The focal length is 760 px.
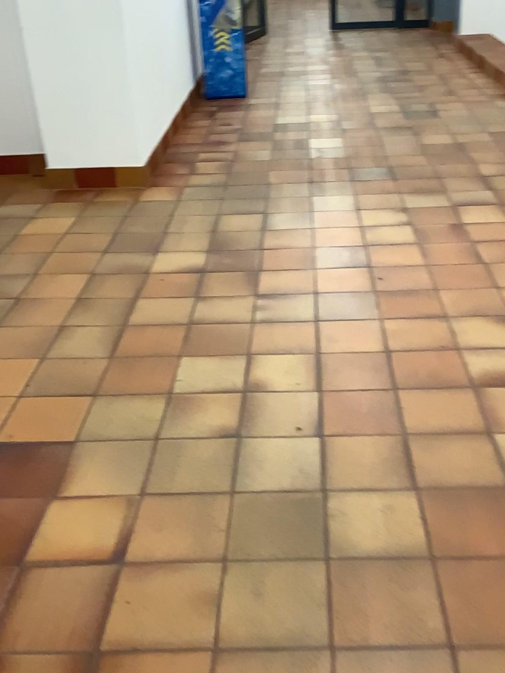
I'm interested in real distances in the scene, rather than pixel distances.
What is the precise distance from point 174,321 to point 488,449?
133 cm

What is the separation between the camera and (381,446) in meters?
2.18

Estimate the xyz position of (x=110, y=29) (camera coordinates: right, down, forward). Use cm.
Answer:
(-75, -163, 411)

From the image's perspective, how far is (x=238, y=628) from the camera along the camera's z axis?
1.63m

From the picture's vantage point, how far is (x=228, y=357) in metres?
2.70

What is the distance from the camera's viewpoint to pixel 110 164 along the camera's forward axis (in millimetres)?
4444

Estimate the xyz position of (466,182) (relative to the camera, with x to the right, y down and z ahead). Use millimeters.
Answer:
(1214, -873, 4293)

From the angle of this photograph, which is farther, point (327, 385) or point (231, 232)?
point (231, 232)

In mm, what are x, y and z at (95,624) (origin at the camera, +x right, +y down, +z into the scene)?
(-345, 634, 1674)

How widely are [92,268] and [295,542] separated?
1.99 metres

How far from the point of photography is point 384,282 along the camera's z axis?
316 cm

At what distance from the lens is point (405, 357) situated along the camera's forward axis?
2.61 meters

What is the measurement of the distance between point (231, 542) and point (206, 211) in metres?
2.49

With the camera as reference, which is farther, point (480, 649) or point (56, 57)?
point (56, 57)

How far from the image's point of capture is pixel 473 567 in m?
1.74

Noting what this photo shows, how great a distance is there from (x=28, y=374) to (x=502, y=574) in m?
1.69

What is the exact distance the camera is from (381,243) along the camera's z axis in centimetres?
355

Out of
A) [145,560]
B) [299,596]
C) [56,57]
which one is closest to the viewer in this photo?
[299,596]

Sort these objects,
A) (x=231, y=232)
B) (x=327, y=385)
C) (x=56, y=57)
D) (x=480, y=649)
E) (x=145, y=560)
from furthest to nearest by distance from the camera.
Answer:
(x=56, y=57), (x=231, y=232), (x=327, y=385), (x=145, y=560), (x=480, y=649)

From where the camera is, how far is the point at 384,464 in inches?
83.0

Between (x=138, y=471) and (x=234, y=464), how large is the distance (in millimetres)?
272

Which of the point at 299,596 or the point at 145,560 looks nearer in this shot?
the point at 299,596

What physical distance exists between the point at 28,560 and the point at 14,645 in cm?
26
